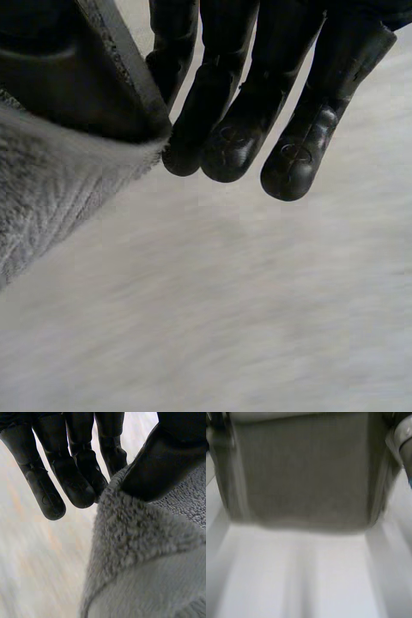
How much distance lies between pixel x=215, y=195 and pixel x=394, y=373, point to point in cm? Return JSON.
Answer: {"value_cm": 41.0}
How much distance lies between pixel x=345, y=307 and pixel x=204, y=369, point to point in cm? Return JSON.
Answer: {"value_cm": 25.2}
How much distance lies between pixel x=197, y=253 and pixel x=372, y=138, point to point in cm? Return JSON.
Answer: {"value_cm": 38.1}
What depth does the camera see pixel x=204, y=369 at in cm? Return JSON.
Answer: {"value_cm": 50.4}
